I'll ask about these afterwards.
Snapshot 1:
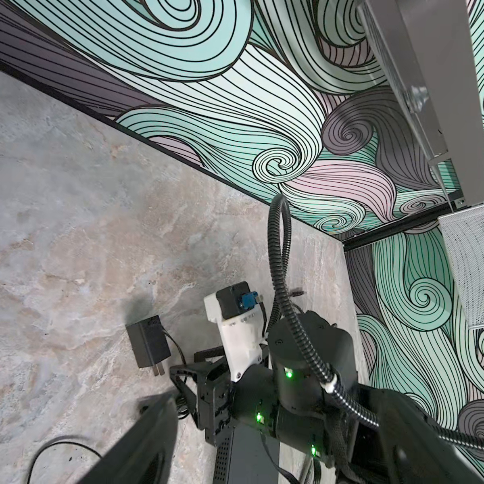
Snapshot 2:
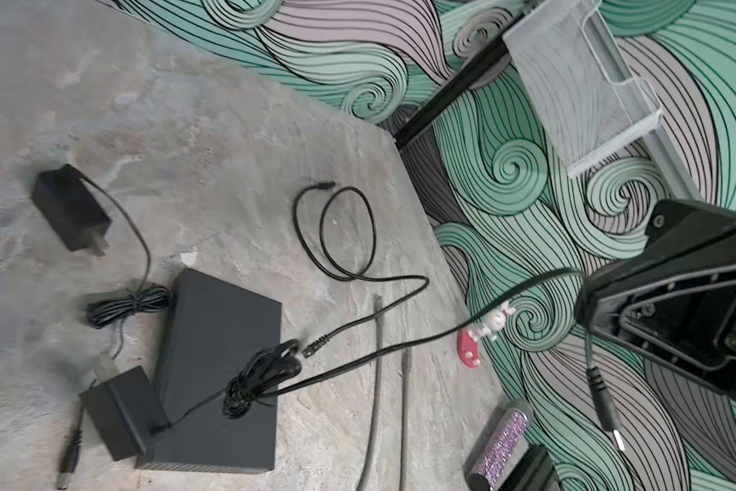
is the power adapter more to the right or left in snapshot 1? left
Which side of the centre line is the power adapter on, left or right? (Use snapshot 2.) left
